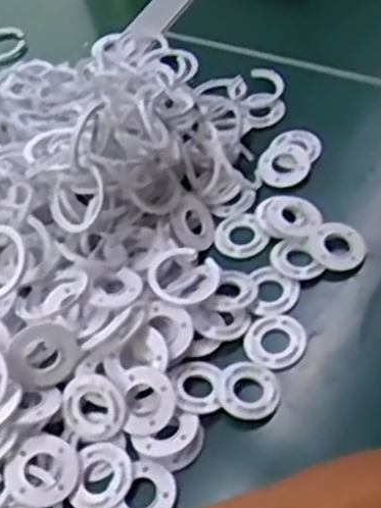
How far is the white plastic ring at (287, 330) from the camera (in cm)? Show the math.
Edges: (243, 342), (307, 342)
True size ≈ 4.7 cm
Size in pixels = 307 - 243 = 64 px
Focal length ≈ 740 px
Depth = focal length * true size / size in pixels = 740 * 4.7 / 64 = 54.3 cm
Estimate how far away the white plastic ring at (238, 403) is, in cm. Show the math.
Edges: (219, 391), (280, 391)
True size ≈ 4.2 cm
Size in pixels = 280 - 219 = 61 px
Depth = focal length * true size / size in pixels = 740 * 4.2 / 61 = 51.0 cm
